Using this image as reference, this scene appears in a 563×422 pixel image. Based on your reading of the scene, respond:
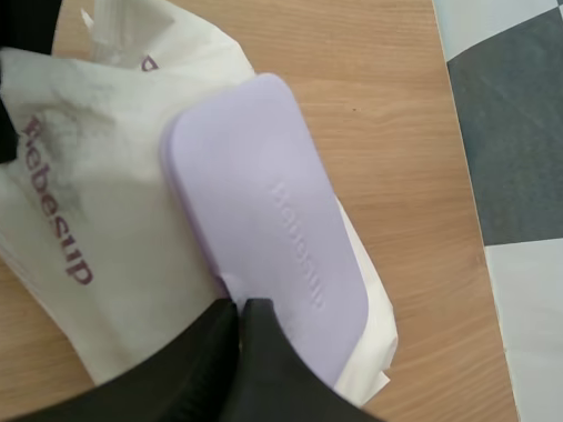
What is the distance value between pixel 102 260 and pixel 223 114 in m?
0.051

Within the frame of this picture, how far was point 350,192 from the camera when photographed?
0.905 ft

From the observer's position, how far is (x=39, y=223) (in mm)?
122

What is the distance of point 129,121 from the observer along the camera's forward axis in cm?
10.8

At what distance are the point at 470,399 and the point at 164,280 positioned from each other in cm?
27.2

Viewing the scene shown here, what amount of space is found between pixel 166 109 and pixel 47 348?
0.434ft

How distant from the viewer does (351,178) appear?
27.8 centimetres

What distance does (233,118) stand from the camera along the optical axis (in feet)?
0.397

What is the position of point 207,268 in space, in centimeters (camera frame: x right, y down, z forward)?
(-1.9, 1.5, 11.4)

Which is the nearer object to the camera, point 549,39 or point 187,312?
point 187,312

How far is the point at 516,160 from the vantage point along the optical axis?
306 mm

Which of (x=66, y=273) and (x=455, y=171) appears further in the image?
(x=455, y=171)

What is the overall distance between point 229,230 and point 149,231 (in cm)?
2.0

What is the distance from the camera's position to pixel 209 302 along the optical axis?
11.5 centimetres

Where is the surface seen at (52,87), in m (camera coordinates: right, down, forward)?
(-0.060, -0.032, 0.112)

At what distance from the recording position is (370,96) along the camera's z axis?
29.7 cm

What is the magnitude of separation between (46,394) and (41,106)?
0.130 m

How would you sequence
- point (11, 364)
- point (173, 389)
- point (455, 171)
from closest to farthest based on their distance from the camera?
point (173, 389) < point (11, 364) < point (455, 171)

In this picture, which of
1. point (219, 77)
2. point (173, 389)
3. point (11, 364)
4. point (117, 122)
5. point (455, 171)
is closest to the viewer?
point (173, 389)

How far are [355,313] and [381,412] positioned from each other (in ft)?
0.454

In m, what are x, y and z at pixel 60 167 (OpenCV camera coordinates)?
(-0.058, -0.012, 0.114)

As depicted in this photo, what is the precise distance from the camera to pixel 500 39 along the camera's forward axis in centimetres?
30.5

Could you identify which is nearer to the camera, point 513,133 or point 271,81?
point 271,81
